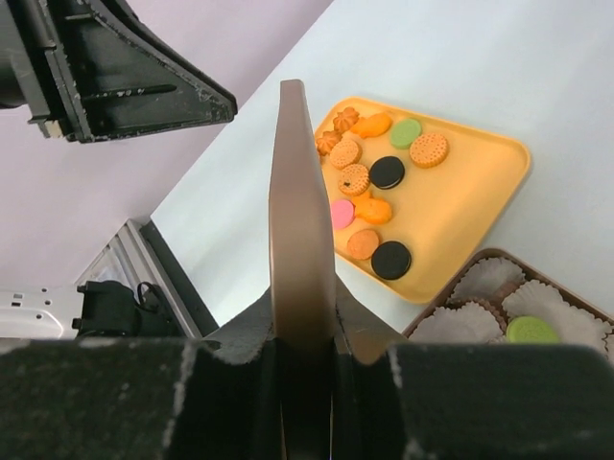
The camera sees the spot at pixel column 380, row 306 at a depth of 42.8 centimetres.
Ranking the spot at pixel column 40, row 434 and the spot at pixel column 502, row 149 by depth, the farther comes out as the spot at pixel column 502, row 149.
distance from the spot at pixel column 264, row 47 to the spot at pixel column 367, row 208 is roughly 48.2 centimetres
